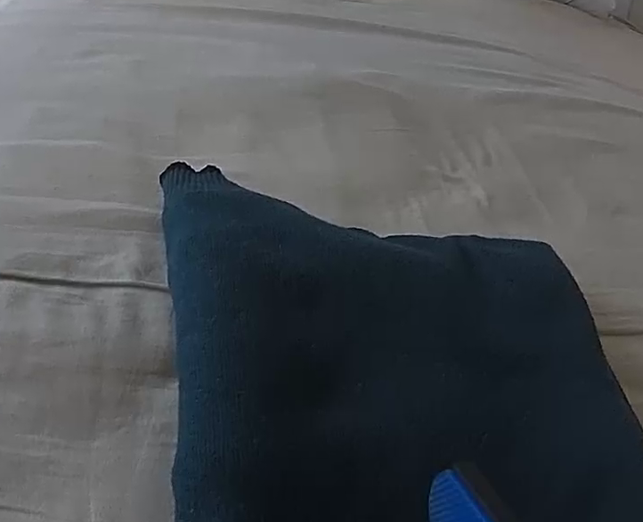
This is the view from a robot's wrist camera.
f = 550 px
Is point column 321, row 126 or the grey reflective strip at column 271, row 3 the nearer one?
This photo doesn't show any grey reflective strip.
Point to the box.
I don't see any box in this image.
Find the distance between point column 389, row 34 and the camera.
Around 764 mm
From the dark green knit garment at column 381, row 429, how far is point column 359, row 281?
Around 79 mm
Is point column 2, row 159 farther from the camera than point column 214, row 291? (yes/no)
Yes
